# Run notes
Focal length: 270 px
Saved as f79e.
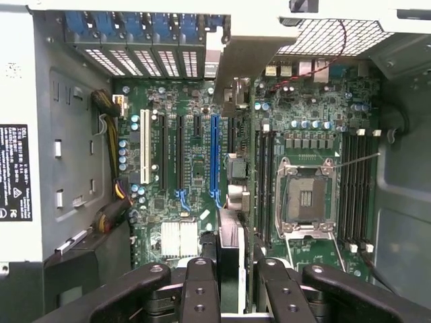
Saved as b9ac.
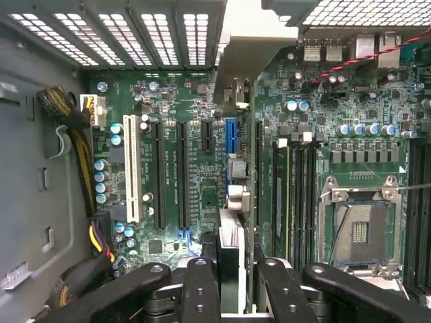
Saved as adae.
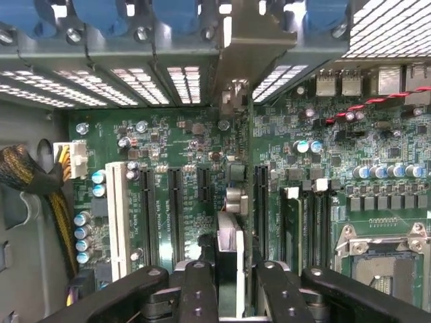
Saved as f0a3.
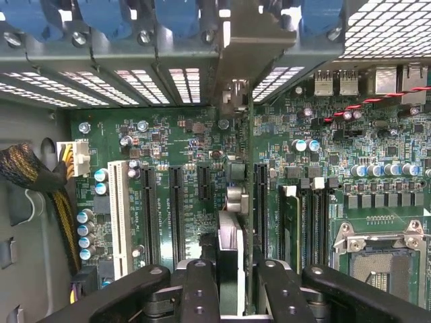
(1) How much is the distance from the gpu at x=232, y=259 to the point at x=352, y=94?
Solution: Between the gpu at x=232, y=259 and the point at x=352, y=94, the distance is 14.0 centimetres.
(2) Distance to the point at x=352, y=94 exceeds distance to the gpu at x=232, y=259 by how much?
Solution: The depth of the point at x=352, y=94 exceeds that of the gpu at x=232, y=259 by 6.0 centimetres.
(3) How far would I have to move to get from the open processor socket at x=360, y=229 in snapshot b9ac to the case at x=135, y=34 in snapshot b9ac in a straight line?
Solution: The vector from the open processor socket at x=360, y=229 in snapshot b9ac to the case at x=135, y=34 in snapshot b9ac has a length of 23.7 centimetres.
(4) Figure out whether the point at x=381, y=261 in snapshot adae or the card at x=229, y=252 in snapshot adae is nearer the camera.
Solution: In the comparison between the card at x=229, y=252 in snapshot adae and the point at x=381, y=261 in snapshot adae, the closer to the camera is the card at x=229, y=252 in snapshot adae.
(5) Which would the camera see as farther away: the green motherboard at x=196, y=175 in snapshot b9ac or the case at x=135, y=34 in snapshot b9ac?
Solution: When the green motherboard at x=196, y=175 in snapshot b9ac and the case at x=135, y=34 in snapshot b9ac are compared by camera distance, the farther is the green motherboard.
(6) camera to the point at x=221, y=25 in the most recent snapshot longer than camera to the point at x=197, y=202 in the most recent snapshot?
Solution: no
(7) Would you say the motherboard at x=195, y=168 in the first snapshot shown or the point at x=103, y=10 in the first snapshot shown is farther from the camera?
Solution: For the motherboard at x=195, y=168 in the first snapshot shown versus the point at x=103, y=10 in the first snapshot shown, the deeper object is the motherboard at x=195, y=168 in the first snapshot shown.
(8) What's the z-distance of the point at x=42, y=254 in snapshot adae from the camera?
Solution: The depth at the point at x=42, y=254 in snapshot adae is 16.4 centimetres.
